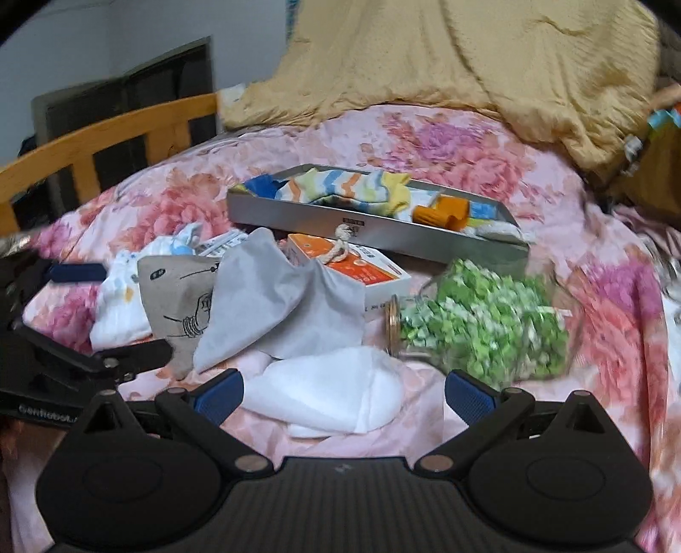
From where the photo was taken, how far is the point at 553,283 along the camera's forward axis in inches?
8.67

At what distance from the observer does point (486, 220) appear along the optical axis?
0.454 meters

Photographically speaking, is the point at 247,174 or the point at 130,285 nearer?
the point at 130,285

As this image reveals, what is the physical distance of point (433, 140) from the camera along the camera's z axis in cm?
57.7

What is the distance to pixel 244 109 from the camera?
64.9 centimetres

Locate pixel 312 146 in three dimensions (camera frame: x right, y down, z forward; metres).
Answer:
(-0.065, -0.306, 0.595)

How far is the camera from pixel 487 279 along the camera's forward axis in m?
0.257

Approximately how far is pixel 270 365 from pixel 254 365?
1.7cm

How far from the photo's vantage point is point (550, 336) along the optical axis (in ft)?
0.671

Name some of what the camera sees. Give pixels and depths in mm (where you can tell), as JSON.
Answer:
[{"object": "wavy-striped sock", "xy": [349, 189], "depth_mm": 333}, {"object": "metal tray", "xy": [383, 232], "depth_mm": 306}, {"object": "tan crinkled blanket", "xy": [468, 55], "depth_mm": 594}, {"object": "orange-and-white cardboard box", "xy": [362, 272]}, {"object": "grey bag", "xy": [277, 306], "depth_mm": 229}, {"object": "plain white soft cloth", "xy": [332, 391], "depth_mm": 203}]

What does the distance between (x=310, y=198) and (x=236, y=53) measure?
1373mm

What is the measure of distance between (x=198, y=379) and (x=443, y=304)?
199 mm

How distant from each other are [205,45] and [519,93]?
4.893ft

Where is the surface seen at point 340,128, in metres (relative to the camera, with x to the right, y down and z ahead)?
(-0.009, -0.376, 0.637)

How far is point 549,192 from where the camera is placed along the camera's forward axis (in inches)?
19.53

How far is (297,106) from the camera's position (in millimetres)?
690

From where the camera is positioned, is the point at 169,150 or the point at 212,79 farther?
the point at 212,79

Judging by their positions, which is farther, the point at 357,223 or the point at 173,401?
the point at 357,223
